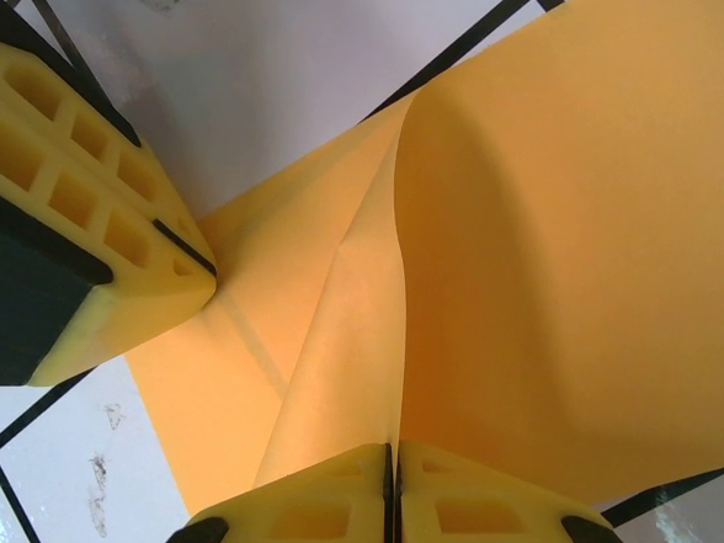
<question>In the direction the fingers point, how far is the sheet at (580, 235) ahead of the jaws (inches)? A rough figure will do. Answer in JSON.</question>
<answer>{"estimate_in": 1}</answer>
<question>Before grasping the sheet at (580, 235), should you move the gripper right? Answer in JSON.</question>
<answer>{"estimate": true}</answer>
